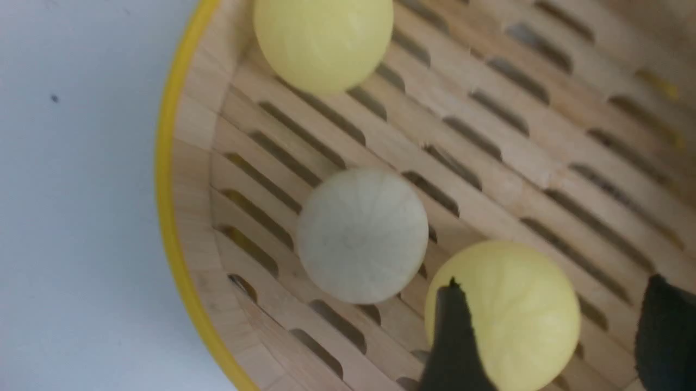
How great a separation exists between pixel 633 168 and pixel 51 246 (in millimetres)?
294

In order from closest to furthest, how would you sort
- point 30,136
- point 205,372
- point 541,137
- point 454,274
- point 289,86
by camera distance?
point 454,274 < point 541,137 < point 289,86 < point 205,372 < point 30,136

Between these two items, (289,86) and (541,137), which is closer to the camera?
(541,137)

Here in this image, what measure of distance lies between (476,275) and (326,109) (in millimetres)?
98

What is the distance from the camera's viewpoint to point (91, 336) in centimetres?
26.9

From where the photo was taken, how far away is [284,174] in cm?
22.1

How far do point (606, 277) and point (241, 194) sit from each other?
0.515 ft

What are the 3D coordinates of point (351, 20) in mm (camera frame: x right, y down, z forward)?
(-3, -69, 184)

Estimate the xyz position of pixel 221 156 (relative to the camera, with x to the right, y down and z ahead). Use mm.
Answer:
(-63, -22, 225)

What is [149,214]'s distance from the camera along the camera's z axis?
26.7 centimetres

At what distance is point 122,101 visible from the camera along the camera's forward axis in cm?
27.4

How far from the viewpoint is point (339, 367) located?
0.21 metres

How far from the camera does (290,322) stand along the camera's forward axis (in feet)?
0.71

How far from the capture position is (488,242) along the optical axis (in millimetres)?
187

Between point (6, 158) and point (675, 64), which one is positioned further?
point (6, 158)

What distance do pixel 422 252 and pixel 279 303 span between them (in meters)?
0.07

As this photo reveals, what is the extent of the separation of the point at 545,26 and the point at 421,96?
0.06 metres

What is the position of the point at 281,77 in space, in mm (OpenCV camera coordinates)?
(-31, -52, 201)

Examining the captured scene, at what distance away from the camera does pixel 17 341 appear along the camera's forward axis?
10.97 inches

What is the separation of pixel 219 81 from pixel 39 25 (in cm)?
15.2

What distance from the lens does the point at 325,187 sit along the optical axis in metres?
0.18

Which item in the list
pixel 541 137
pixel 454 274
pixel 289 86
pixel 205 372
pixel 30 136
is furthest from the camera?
pixel 30 136

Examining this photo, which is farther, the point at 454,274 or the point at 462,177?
the point at 462,177
